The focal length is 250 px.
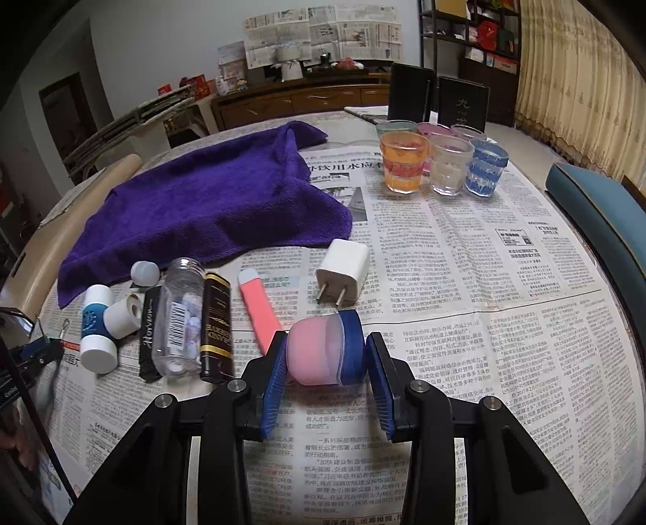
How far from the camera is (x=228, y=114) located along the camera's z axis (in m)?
1.612

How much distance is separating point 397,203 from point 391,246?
2.38 inches

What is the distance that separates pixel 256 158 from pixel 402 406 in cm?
33.6

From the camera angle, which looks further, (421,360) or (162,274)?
(162,274)

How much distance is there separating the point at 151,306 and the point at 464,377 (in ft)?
0.720

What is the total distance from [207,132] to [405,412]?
7.332 ft

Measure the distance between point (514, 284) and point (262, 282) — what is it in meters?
0.186

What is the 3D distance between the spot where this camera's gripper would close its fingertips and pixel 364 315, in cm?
3.2

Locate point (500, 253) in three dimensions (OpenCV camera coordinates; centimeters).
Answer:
(14.2, -1.9, 16.9)

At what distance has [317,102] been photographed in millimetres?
1612

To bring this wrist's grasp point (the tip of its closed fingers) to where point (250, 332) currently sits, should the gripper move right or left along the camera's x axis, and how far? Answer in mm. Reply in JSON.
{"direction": "left", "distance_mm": 50}

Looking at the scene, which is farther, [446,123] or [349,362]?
[446,123]

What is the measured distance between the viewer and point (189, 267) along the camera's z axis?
0.511 feet

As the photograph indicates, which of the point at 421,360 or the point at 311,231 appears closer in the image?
the point at 421,360

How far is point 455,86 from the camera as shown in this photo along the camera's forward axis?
0.245 meters

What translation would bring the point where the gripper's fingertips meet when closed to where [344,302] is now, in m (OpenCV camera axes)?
(0.009, -0.020, 0.028)

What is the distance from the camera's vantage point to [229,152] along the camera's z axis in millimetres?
308

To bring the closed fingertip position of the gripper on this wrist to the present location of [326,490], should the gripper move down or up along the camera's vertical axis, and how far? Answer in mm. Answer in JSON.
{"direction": "down", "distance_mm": 68}

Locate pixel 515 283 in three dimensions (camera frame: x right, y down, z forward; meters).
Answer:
(0.142, 0.005, 0.149)

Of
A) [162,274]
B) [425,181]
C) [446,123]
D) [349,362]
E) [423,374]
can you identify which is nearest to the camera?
[349,362]

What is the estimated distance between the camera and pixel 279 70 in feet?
4.703

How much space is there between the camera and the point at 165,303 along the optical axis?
0.126 m

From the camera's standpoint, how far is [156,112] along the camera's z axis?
0.917m

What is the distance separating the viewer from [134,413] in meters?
0.112

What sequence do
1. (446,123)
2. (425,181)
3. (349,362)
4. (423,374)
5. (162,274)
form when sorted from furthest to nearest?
(446,123), (425,181), (162,274), (423,374), (349,362)

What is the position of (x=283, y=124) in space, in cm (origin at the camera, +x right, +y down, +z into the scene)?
(-9.2, -31.2, 43.5)

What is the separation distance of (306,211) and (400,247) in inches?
3.03
